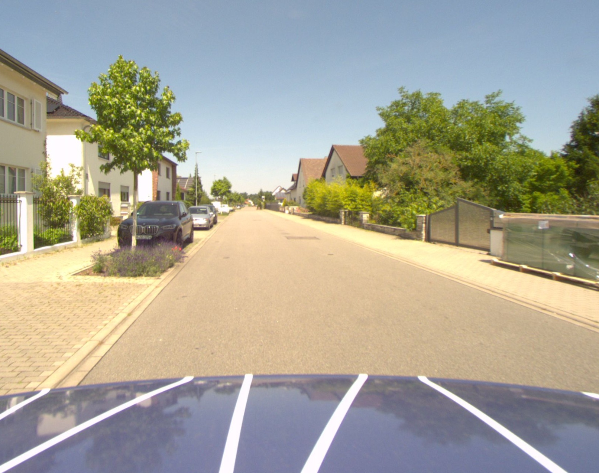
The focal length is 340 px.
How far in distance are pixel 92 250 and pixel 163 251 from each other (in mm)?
4915

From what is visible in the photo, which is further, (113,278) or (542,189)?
(542,189)

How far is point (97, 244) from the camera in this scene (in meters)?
12.5

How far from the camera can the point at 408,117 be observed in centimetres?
2796

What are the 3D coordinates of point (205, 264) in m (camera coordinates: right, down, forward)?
(-2.72, 0.79, 9.34)

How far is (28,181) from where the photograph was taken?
40.5 ft

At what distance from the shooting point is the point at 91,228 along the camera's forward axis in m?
12.2

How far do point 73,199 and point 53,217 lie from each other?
54.2 inches

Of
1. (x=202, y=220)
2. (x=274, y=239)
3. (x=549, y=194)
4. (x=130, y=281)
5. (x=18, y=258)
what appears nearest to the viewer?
(x=130, y=281)

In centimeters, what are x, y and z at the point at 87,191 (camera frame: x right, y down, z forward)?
(-1241, -260, 1795)

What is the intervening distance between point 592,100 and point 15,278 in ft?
144

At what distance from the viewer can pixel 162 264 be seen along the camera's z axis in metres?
7.63

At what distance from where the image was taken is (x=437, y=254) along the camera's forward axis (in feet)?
36.2

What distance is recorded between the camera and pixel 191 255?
1085 centimetres

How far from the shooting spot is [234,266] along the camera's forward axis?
30.0 ft

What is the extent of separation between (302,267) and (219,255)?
3.33 meters

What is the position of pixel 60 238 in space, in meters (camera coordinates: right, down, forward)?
(-8.29, 0.12, 10.59)

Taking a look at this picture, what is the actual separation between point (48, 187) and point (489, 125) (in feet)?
83.3

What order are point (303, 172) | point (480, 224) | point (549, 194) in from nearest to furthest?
point (480, 224) → point (549, 194) → point (303, 172)

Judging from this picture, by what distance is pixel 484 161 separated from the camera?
22.8 metres

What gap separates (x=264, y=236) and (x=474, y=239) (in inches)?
356

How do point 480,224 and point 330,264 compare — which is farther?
point 480,224

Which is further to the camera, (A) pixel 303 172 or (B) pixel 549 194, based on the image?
(A) pixel 303 172
